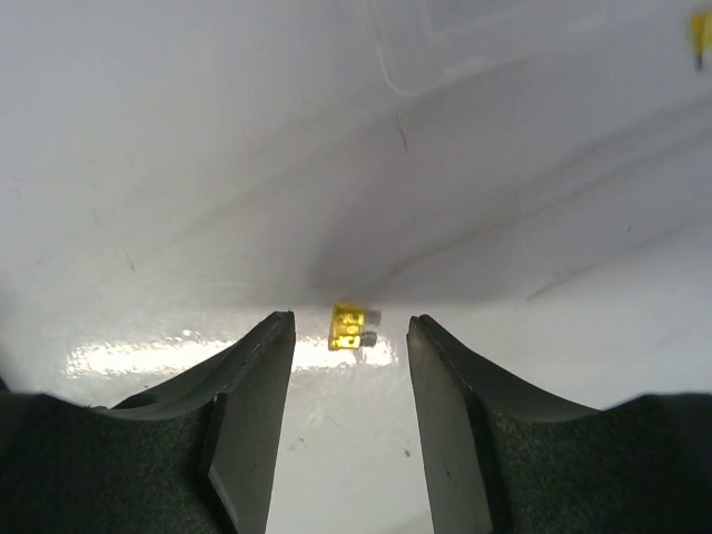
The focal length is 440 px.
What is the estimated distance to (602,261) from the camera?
0.17 meters

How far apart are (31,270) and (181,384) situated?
0.378ft

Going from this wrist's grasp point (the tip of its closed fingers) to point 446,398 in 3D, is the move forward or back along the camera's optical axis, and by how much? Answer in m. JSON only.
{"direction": "back", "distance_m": 0.055}

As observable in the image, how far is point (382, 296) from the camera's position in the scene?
0.553 ft

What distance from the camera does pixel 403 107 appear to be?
0.489ft

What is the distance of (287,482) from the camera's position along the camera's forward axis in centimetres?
19.1

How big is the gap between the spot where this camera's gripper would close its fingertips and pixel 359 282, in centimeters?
2.3

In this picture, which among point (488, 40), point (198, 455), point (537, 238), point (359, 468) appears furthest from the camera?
point (359, 468)

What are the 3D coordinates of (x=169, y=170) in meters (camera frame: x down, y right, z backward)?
(-0.034, -0.066, -0.151)

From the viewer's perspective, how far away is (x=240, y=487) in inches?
3.34

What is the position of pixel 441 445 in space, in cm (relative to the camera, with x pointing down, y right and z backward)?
(4.0, 1.9, -9.9)

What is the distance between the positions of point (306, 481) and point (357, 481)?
0.89 inches

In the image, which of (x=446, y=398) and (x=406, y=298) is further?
(x=406, y=298)

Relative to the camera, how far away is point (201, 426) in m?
0.06

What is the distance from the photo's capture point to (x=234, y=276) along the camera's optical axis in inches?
6.41

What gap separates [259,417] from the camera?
10.0 cm

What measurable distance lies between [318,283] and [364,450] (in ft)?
0.26

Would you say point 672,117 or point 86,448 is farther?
point 672,117

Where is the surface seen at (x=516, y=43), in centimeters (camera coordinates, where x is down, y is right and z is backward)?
(-7.6, 5.3, -14.5)

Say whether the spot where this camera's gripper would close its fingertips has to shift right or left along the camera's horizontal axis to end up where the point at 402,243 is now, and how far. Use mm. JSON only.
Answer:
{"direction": "right", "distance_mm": 22}

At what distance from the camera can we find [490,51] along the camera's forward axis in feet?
0.48

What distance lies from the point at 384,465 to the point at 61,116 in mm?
182

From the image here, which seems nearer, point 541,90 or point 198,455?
point 198,455

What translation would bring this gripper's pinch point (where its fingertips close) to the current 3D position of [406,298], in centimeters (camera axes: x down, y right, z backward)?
(-0.7, 2.4, -2.1)

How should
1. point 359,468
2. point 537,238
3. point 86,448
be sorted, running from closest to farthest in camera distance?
point 86,448
point 537,238
point 359,468

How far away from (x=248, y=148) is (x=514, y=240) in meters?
0.10

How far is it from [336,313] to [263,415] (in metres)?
0.07
